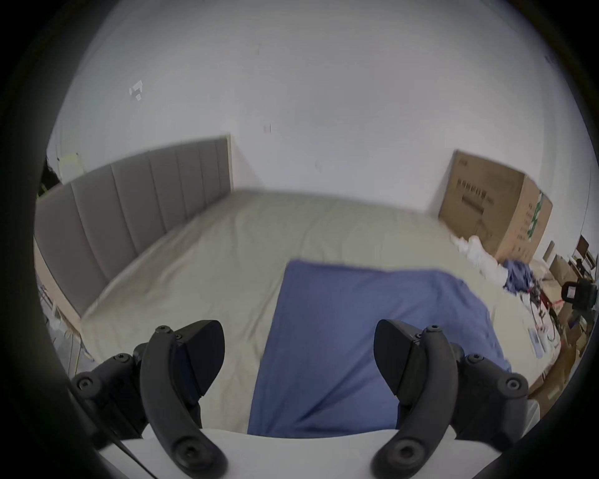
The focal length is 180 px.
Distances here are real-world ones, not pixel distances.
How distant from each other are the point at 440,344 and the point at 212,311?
41.4 cm

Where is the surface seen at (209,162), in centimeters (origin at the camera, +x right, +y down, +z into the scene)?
(-49.8, -42.7, 83.9)

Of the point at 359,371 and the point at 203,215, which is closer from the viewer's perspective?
the point at 359,371

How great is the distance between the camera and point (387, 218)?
86.9 centimetres

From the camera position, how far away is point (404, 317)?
1.155 feet

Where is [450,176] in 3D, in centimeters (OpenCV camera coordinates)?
(101.2, -42.5, 85.4)

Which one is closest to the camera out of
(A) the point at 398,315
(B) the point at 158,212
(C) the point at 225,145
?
(A) the point at 398,315

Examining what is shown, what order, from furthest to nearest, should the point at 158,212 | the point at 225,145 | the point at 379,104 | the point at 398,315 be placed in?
1. the point at 225,145
2. the point at 379,104
3. the point at 158,212
4. the point at 398,315

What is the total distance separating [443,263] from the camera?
1.812ft

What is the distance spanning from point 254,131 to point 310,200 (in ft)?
1.904

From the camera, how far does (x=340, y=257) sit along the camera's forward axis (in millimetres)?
556

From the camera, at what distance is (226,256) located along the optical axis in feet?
1.718

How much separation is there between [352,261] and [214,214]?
651mm

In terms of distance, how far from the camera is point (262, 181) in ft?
3.697

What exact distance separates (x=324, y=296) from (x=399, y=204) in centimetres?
96.7

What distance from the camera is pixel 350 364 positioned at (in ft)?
0.886

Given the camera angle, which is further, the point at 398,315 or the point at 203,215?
the point at 203,215

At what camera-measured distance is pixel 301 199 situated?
101.0 cm

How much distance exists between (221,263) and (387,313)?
47.1cm

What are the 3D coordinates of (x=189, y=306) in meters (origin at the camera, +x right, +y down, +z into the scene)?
(-0.263, 0.158, 0.351)

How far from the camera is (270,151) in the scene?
1.016m

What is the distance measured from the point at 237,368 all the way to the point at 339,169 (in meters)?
1.077
